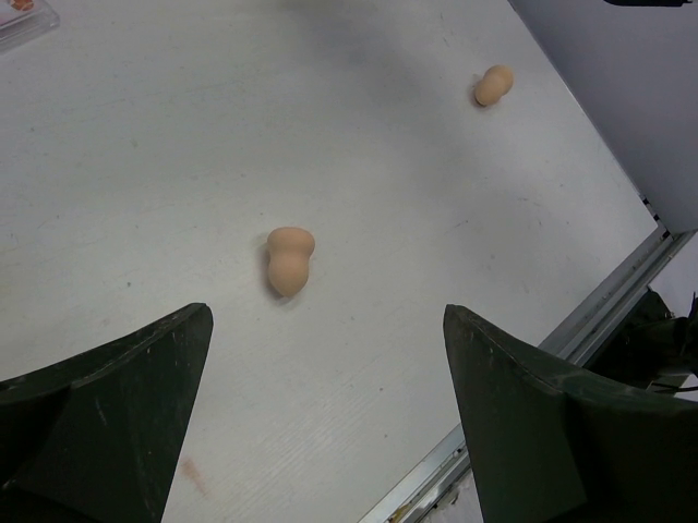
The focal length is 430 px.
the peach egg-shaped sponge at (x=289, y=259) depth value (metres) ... 0.337
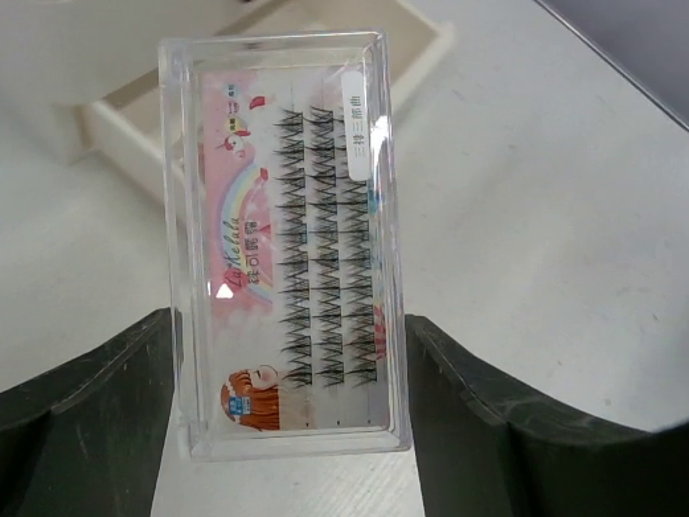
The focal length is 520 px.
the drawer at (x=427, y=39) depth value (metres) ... 0.420
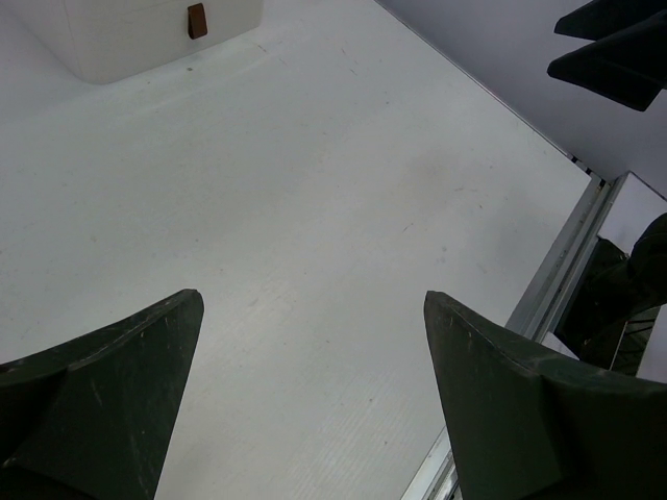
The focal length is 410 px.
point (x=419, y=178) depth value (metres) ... 0.528
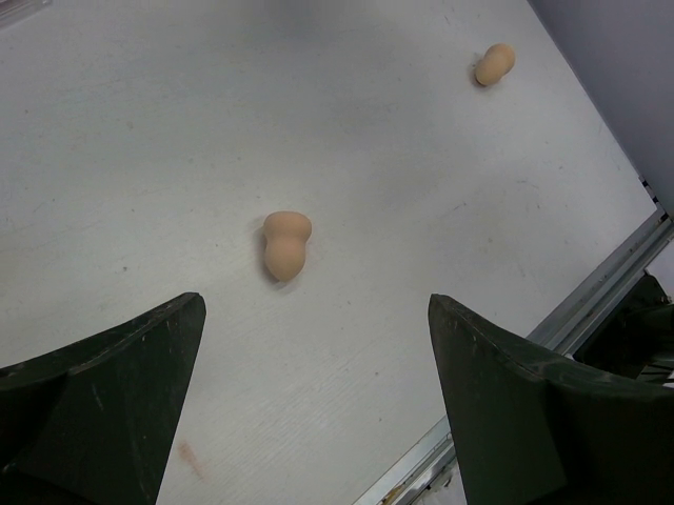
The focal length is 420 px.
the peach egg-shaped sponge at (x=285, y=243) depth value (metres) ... 0.323
